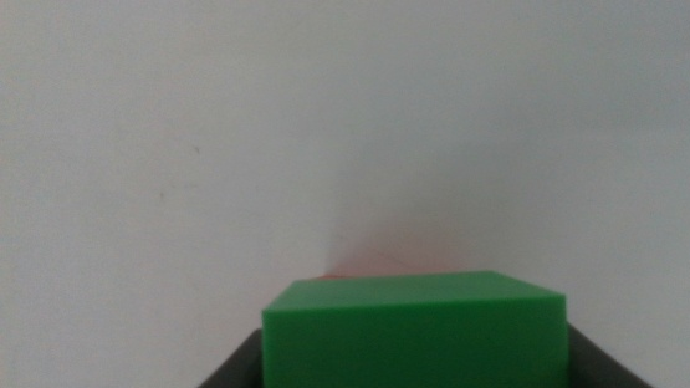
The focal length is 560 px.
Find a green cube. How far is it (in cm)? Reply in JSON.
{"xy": [415, 360], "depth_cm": 9.7}
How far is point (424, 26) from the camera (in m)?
0.203
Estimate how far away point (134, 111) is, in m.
0.196
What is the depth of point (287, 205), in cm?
19.7
